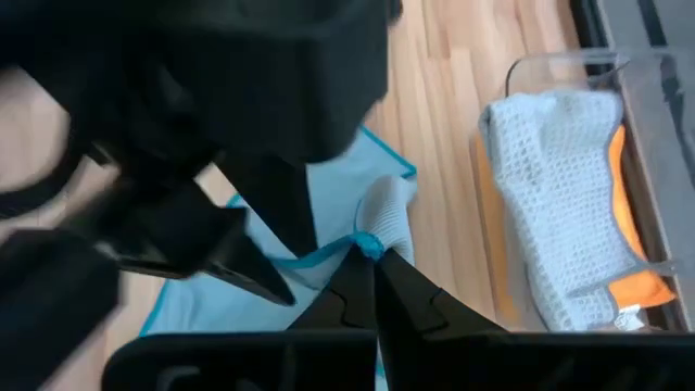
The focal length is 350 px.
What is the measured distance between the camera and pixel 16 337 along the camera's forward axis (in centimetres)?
6.9

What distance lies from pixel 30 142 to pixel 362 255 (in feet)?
1.427

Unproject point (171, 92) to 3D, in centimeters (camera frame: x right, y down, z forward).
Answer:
(-4.9, -3.0, 10.0)

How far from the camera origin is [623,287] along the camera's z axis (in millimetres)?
326

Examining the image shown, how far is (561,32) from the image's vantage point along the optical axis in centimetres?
41.7

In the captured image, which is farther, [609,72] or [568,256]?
[609,72]

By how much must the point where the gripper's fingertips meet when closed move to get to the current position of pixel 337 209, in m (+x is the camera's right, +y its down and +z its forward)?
(-0.017, -0.006, 0.251)

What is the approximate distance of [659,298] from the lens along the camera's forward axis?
1.046 ft

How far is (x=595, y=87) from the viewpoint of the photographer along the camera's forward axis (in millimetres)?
397

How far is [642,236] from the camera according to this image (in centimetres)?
34.4

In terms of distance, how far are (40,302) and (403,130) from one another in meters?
0.347

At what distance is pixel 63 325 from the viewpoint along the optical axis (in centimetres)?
7.5

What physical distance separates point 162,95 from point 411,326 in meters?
0.090

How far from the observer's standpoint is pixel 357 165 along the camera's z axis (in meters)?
0.371

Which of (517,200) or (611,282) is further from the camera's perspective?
(611,282)

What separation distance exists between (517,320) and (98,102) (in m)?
0.347

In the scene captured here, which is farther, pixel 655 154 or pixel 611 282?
pixel 655 154

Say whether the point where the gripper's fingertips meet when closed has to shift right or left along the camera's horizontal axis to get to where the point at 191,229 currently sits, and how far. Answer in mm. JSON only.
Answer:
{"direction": "left", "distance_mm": 60}

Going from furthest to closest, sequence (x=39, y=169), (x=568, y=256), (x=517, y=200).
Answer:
(x=39, y=169), (x=568, y=256), (x=517, y=200)

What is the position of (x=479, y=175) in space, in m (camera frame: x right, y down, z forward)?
(0.144, -0.023, 0.372)

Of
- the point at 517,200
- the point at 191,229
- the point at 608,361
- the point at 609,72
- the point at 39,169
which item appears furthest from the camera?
the point at 609,72

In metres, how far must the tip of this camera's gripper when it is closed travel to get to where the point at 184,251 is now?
0.061

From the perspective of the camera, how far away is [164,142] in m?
0.105

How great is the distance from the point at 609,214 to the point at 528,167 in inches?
5.65

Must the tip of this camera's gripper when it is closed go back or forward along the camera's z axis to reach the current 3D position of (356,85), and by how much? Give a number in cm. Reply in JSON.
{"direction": "back", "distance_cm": 1.9}

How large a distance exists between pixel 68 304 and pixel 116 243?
0.030m

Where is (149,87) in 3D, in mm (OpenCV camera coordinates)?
(-54, -31, 98)
